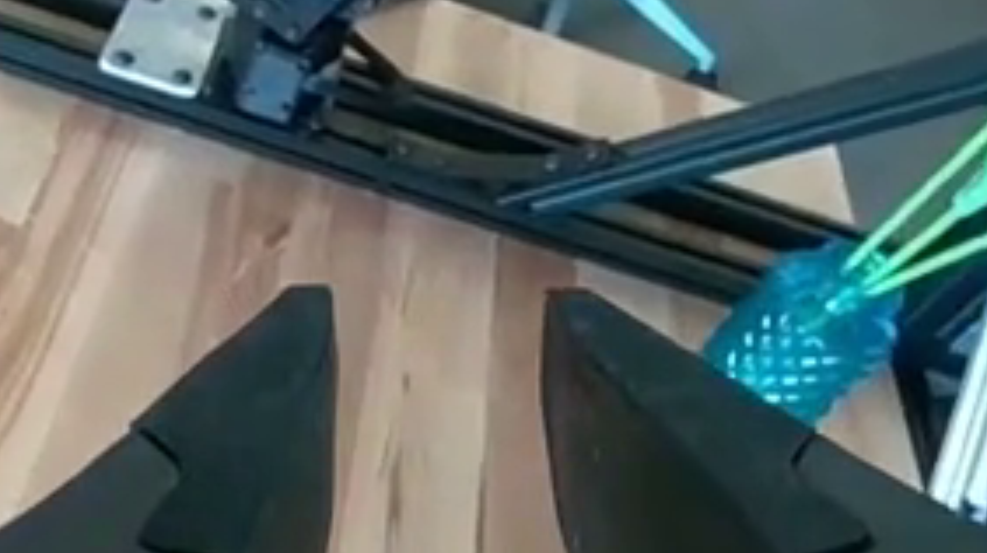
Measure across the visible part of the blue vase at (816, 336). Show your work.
Actual span ≈ 5.3 cm
Endpoints: (759, 285), (863, 379)
Apparent span = sqrt((863 - 759)^2 + (379 - 285)^2) = 140 px
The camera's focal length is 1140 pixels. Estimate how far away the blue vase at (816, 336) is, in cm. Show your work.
Distance = focal length * actual span / apparent span = 1140 * 5.3 / 140 = 43.2 cm
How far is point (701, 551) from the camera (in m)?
0.07
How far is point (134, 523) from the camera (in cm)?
6.1
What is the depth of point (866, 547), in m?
0.06
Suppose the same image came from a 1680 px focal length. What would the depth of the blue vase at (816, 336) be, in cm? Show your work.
Distance = focal length * actual span / apparent span = 1680 * 5.3 / 140 = 63.6 cm
